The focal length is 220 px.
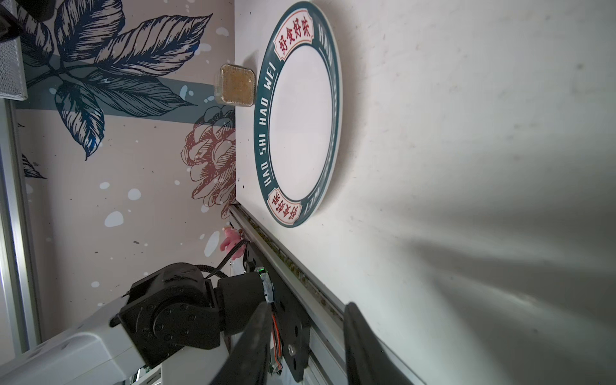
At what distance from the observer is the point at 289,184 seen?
22.3 cm

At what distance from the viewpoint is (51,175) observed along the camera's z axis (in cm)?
40.4

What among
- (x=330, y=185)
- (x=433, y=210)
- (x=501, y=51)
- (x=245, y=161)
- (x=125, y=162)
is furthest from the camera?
(x=125, y=162)

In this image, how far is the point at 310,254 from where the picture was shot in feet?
0.679

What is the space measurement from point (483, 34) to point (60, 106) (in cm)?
61.3

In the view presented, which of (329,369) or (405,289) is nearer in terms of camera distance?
(405,289)

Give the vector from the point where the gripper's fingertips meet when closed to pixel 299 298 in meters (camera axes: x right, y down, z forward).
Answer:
(-0.007, 0.055, 0.131)

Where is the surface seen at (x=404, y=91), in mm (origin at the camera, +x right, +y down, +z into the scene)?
(50, -47, 110)

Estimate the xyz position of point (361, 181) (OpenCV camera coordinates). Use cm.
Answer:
(3.6, -0.5, 14.0)

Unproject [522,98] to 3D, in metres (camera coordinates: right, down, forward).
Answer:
(0.071, -0.028, 0.071)

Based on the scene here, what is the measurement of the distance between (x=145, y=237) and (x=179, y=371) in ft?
1.234

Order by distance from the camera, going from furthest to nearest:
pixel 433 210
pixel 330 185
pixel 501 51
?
pixel 330 185 > pixel 433 210 > pixel 501 51

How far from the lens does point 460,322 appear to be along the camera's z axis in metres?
0.094

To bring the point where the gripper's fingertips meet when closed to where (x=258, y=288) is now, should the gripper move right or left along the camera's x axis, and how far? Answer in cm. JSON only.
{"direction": "left", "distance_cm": 5.9}

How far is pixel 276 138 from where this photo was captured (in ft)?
0.824

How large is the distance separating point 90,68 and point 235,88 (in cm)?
32.7

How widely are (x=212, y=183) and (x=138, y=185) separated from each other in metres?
0.149

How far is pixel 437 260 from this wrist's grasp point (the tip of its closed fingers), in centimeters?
6.4

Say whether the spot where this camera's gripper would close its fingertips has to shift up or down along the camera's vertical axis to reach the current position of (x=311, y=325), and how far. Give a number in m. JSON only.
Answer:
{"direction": "down", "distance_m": 0.071}

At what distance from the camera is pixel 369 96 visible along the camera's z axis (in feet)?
0.428

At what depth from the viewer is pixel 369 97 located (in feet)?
0.428

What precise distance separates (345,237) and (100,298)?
0.595 meters

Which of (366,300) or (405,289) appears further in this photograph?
(366,300)

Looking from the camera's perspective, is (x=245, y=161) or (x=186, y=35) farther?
(x=186, y=35)

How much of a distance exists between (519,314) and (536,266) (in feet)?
0.059

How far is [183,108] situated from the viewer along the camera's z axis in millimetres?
486

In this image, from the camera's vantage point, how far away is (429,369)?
10.8 cm
